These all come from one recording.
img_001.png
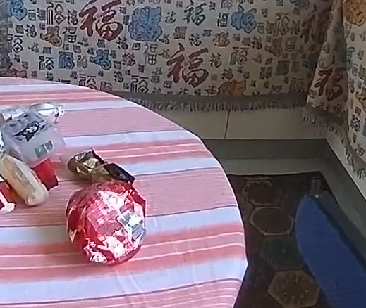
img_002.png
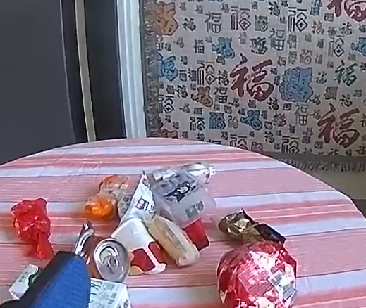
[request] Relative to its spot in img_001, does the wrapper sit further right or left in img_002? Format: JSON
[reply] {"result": "right"}
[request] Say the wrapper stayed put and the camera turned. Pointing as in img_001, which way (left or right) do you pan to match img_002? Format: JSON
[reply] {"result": "left"}
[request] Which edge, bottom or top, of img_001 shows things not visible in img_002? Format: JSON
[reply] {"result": "bottom"}
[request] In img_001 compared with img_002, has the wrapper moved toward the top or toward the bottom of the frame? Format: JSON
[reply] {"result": "toward the top"}
